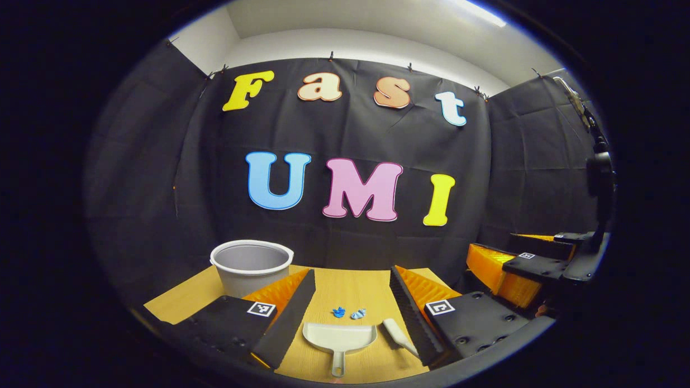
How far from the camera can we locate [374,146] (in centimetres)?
83.2

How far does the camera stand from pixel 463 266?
2.872 ft

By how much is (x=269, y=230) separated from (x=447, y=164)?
1.017 metres

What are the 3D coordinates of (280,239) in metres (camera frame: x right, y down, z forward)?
(-0.328, 0.261, 0.842)

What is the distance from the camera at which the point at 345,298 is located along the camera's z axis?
527mm

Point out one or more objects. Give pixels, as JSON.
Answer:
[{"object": "dustpan", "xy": [339, 338]}]

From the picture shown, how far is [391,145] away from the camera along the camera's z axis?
0.833m

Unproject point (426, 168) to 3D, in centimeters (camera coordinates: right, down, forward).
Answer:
(41.7, -14.7, 83.9)

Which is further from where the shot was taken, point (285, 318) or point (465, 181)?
point (465, 181)

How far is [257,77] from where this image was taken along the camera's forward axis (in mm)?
788

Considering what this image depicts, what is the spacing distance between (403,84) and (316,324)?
1300mm

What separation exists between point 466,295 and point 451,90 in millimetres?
1286

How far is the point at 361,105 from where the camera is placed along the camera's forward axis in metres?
0.821

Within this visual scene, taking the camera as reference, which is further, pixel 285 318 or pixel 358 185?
pixel 358 185

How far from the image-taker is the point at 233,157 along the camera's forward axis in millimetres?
816

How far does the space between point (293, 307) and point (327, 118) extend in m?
0.894

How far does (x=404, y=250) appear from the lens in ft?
2.810

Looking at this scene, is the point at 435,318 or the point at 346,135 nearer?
the point at 435,318
